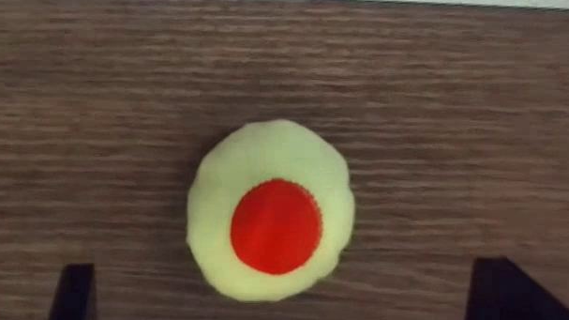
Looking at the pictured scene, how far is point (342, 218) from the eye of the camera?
22.2 centimetres

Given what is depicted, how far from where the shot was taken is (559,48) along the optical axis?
0.825 ft

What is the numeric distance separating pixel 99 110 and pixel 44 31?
3.1cm

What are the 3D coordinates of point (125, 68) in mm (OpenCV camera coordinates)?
(-52, -30, 224)

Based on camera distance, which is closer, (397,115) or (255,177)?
(255,177)

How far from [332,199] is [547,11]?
9.8 centimetres

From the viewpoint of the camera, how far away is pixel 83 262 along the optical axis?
0.231 metres

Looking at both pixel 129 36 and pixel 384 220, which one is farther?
pixel 384 220

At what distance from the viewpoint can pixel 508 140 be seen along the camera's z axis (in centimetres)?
25.5

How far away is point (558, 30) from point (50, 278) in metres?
0.191

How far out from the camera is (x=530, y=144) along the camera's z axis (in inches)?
10.10

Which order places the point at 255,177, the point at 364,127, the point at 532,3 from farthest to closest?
the point at 532,3 → the point at 364,127 → the point at 255,177

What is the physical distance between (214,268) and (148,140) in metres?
0.049

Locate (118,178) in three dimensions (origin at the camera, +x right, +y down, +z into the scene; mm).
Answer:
(-57, 6, 230)

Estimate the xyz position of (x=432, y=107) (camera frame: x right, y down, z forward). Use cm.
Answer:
(4.9, -1.7, 24.7)

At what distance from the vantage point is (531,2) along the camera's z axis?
3.113 ft

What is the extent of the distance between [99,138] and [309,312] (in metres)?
0.098

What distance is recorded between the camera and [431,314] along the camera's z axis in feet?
0.855

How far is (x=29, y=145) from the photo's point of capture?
8.74 inches

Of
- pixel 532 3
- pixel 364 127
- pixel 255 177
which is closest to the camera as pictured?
pixel 255 177

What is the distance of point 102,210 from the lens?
23.0 cm

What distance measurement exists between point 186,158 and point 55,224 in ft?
0.166

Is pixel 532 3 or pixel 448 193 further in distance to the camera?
pixel 532 3
